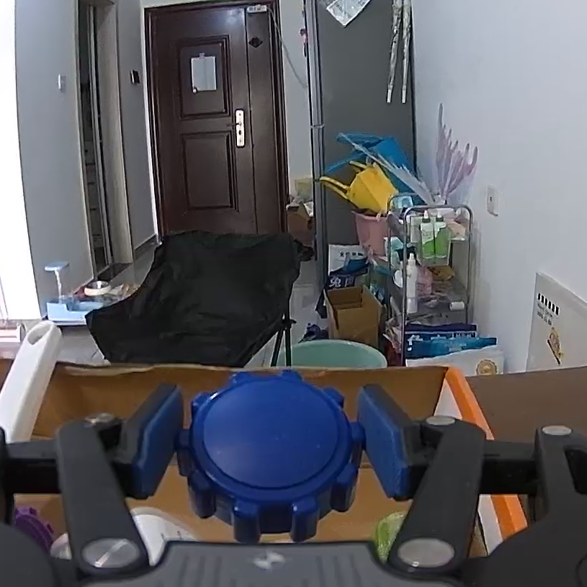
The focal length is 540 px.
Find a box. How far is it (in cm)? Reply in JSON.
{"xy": [355, 313], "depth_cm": 209.3}
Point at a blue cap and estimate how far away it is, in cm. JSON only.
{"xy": [267, 449], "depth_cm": 11.2}
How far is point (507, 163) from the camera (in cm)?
144.7
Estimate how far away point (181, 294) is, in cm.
163.8
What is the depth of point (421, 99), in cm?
248.1
